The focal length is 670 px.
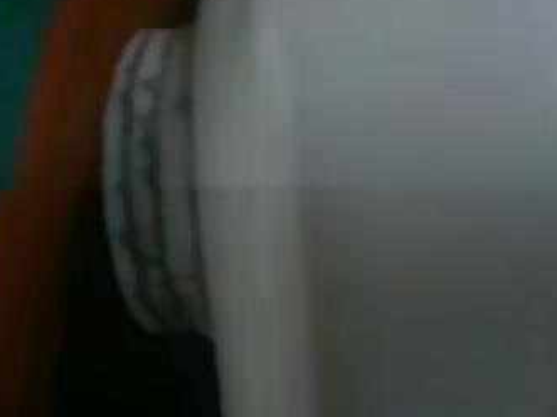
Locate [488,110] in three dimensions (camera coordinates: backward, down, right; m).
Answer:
(-0.046, -0.007, 0.015)

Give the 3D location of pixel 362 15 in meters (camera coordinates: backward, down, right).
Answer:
(-0.048, -0.014, 0.006)

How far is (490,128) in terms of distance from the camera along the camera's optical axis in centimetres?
4.6

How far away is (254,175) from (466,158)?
0.049 feet

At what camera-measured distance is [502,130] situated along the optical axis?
0.151 feet

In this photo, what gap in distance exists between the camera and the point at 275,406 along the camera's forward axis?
0.051 metres

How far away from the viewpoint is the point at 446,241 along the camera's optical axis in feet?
0.154

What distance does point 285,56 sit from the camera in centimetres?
4.7

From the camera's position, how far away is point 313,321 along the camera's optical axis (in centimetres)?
4.9

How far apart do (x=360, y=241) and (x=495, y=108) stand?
0.013 meters

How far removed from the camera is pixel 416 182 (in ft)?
0.151

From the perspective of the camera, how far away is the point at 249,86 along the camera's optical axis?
47 millimetres

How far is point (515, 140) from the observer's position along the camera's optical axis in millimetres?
46

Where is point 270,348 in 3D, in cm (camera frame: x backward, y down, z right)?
(-5.0, 1.1, -0.1)
